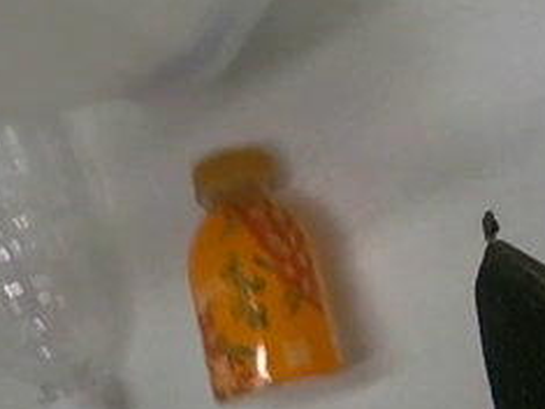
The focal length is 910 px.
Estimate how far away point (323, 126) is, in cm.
46.6
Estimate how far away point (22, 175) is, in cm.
51.7
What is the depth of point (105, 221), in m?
0.502
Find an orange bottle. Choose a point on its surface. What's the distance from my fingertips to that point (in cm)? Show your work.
Where the fingertips would meet: pixel (203, 259), depth ≈ 14.9 cm
Orange bottle: pixel (265, 317), depth ≈ 40.8 cm
Ahead = object depth - fingertip depth = 40.8 - 14.9 = 25.9 cm
Right of the fingertips ≈ 1.7 cm
Down from the fingertips ≈ 5.4 cm
Straight-line distance = √(ahead² + right² + down²) = √(25.9² + 1.7² + 5.4²) = 26.5 cm
